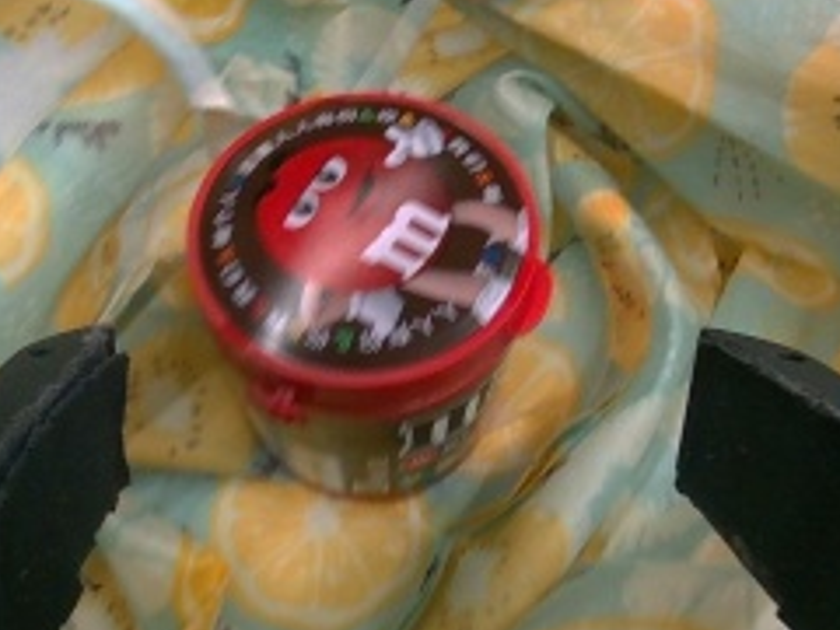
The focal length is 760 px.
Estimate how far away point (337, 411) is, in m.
0.132
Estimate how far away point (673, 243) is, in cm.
19.7
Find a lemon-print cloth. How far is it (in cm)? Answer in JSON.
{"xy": [806, 194], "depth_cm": 16.1}
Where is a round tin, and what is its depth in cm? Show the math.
Pixel: (376, 281)
Opposite edges: (232, 356), (533, 214)
Size in the image = √((533 − 232)² + (356 − 214)²) = 333 px
True size ≈ 5.9 cm
Depth = focal length × true size / size in the image = 760 × 5.9 / 333 = 13.5 cm
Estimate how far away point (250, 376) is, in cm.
13.4
